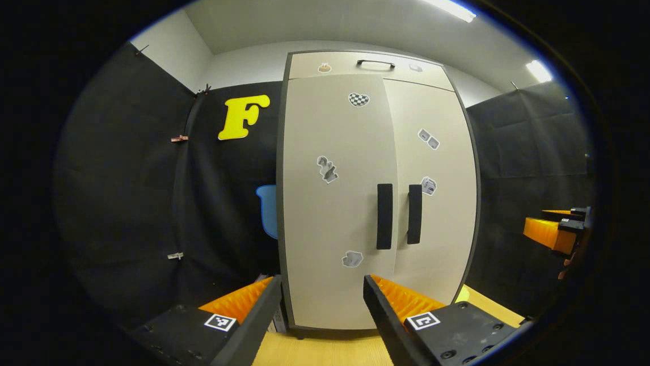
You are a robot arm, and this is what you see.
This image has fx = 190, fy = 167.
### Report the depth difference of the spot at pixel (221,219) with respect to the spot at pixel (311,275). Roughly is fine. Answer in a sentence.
It's 456 millimetres deeper.

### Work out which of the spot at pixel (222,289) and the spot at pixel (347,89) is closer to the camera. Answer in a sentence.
The spot at pixel (347,89) is closer to the camera.

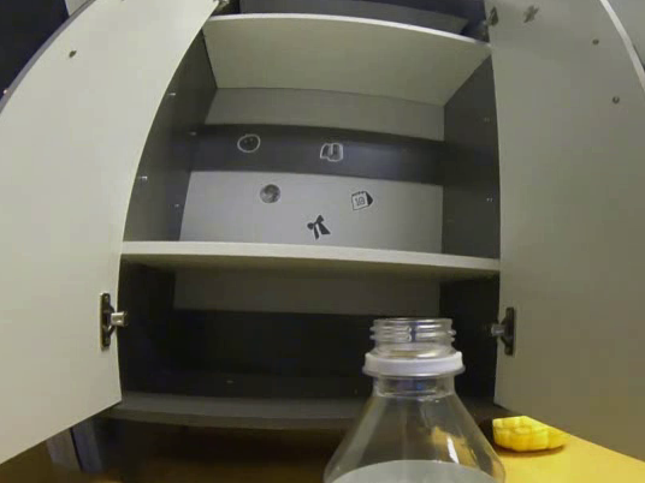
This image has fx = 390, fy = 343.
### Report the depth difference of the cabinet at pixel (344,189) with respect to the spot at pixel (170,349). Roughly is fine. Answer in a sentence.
It's 140 millimetres deeper.

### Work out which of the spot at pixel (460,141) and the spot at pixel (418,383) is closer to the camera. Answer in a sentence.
The spot at pixel (418,383) is closer to the camera.

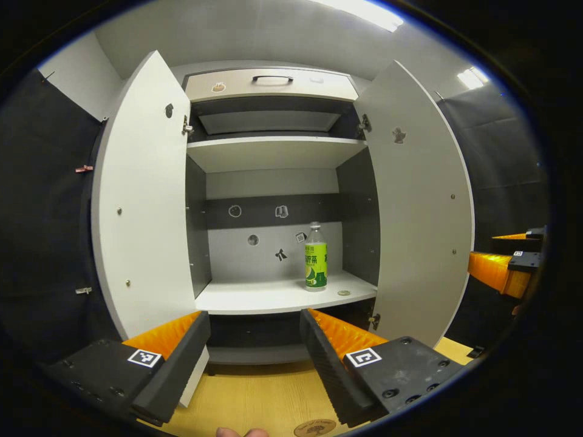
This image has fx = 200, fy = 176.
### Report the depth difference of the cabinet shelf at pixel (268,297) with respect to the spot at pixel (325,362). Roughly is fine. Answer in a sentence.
It's 407 millimetres deeper.

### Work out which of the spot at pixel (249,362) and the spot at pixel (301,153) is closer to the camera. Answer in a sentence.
The spot at pixel (249,362) is closer to the camera.

